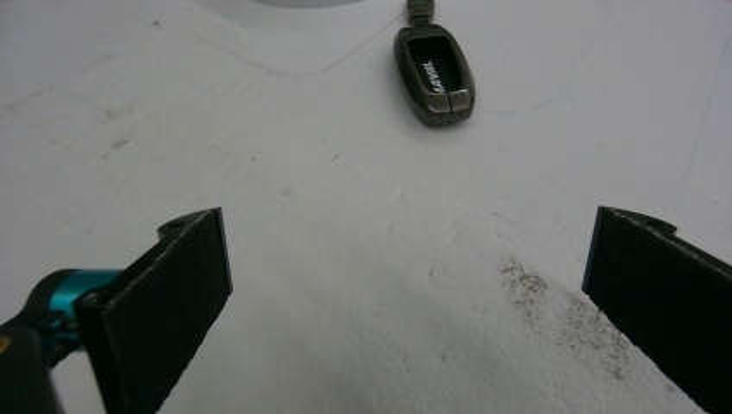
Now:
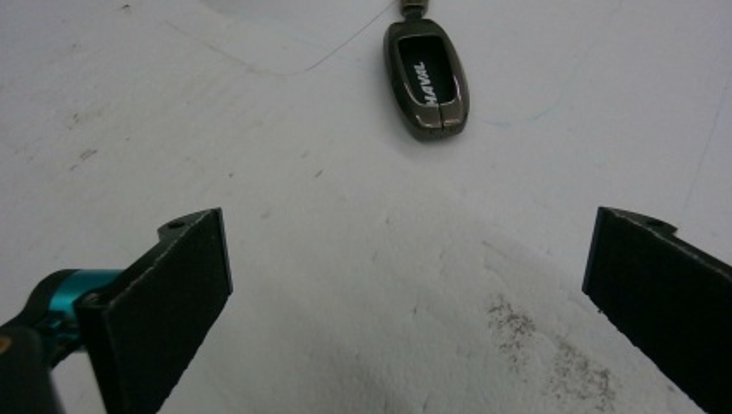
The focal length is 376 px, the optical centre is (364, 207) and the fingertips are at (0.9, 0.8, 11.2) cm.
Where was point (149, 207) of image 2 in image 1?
[176, 188]
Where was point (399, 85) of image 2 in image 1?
[410, 78]
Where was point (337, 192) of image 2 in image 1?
[353, 172]
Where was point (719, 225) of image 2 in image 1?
[717, 193]
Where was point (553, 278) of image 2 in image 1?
[562, 243]
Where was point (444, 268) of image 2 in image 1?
[457, 235]
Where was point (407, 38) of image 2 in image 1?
[415, 39]
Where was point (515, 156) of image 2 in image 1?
[520, 139]
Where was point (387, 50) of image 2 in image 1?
[397, 51]
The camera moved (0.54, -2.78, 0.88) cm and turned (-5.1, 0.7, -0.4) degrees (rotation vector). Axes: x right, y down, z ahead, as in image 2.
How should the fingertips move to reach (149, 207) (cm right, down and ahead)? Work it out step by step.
In image 1: (176, 188)
Lens distortion: small
With the camera's turn undone = (176, 188) rotated by (5.1, -0.7, 0.4) degrees = (169, 153)
Shift in y = 153 − 207 = -54 px
Pixels from centre = 153 − 207 = -54 px
Depth = (focal length × move down − pixels from centre × move ahead) / shift = (376 × (-2.78) − (-54) × 0.88) / (-54) = (-1045.28 − (-47.52)) / (-54) = -997.76 / (-54) = 18.5 cm
Right of the camera = (x − centre x) × depth / focal length = (149 − 364) × 18.5 / 376 = -10.6 cm
Down from the camera = (y − centre y) × depth / focal length = (207 − 207) × 18.5 / 376 = 0.0 cm
Offset = (right, down, depth) − fingertips = (-10.6, 0.0, 18.5) − (0.9, 0.8, 11.2) = (-11.5, -0.8, 7.3) cm
Between the fingers? no
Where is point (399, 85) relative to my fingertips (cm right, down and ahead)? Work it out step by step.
In image 1: (410, 78)
Lens distortion: small
With the camera's turn undone = (410, 78) rotated by (5.1, -0.7, 0.4) degrees = (408, 40)
Shift in y = 40 − 85 = -45 px
Pixels from centre = 40 − 207 = -167 px
Depth = (focal length × move down − pixels from centre × move ahead) / shift = (376 × (-2.78) − (-167) × 0.88) / (-45) = (-1045.28 − (-146.96)) / (-45) = -898.32 / (-45) = 20.0 cm
Right of the camera = (x − centre x) × depth / focal length = (399 − 364) × 20.0 / 376 = 1.9 cm
Down from the camera = (y − centre y) × depth / focal length = (85 − 207) × 20.0 / 376 = -6.5 cm
Offset = (right, down, depth) − fingertips = (1.9, -6.5, 20.0) − (0.9, 0.8, 11.2) = (1.0, -7.3, 8.8) cm
Between the fingers? no
